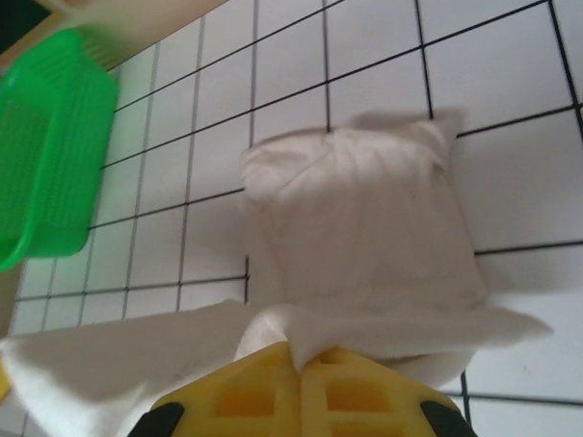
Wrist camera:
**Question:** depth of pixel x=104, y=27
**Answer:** 60.7 cm

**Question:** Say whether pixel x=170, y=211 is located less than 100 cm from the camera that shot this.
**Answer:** Yep

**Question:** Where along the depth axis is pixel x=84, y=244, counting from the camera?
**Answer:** 57.4 cm

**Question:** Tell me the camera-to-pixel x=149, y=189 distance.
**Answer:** 52.5 cm

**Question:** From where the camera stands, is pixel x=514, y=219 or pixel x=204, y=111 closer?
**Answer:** Pixel x=514, y=219

